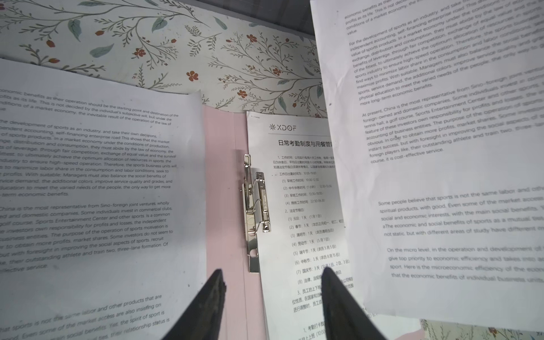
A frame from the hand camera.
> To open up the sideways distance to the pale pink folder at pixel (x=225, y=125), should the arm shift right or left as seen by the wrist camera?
Right
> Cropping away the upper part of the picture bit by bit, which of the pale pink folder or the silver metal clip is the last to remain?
The silver metal clip
